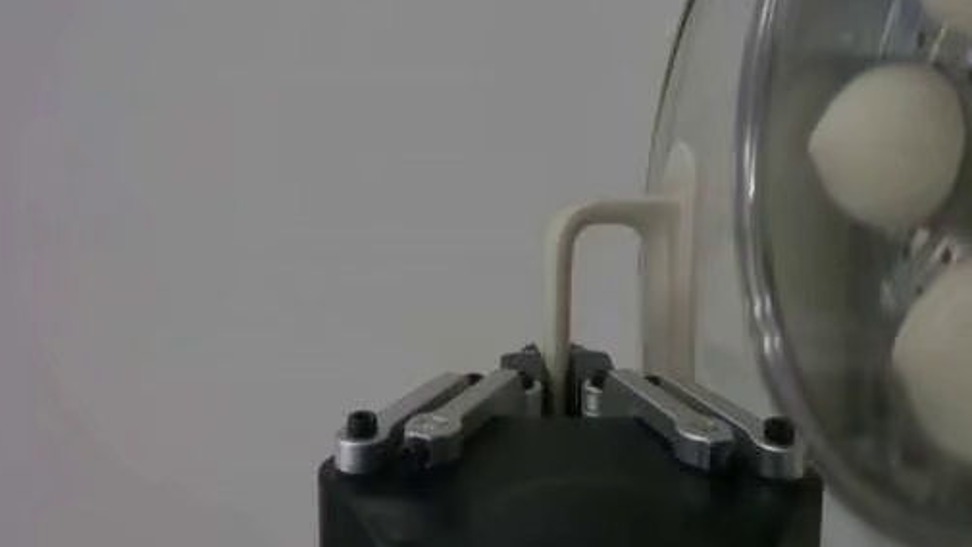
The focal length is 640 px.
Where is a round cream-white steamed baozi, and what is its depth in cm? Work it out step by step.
Position in the image: (886, 143)
Endpoints: (841, 91), (946, 196)
Size in the image = sqrt((946 - 841)^2 + (196 - 91)^2) = 148 px
Real size: about 6.5 cm
Distance from the camera = focal length * real size / size in the image = 640 * 6.5 / 148 = 28.1 cm
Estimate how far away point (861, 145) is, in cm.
27.7
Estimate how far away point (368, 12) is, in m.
0.565
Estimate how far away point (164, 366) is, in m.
0.552
